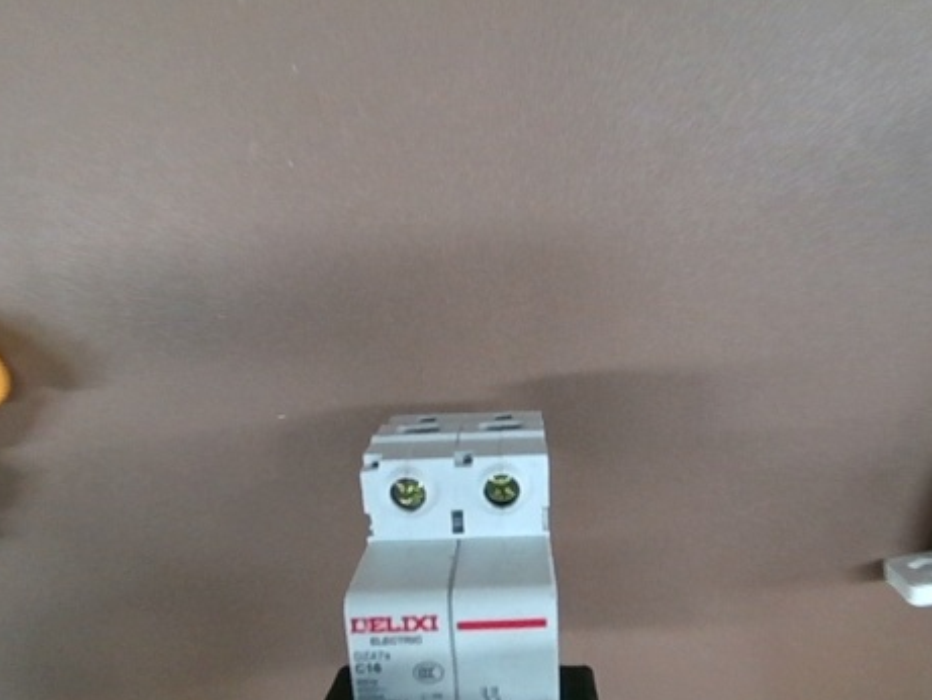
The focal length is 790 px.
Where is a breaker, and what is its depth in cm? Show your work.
Pixel: (451, 599)
Edges: (346, 627), (556, 621)
Size in the image = sqrt((556 - 346)^2 + (627 - 621)^2) = 210 px
Actual size ≈ 3.6 cm
Depth = focal length * actual size / size in the image = 790 * 3.6 / 210 = 13.5 cm
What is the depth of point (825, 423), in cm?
21.8
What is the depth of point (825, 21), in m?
0.192
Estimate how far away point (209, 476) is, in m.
0.234
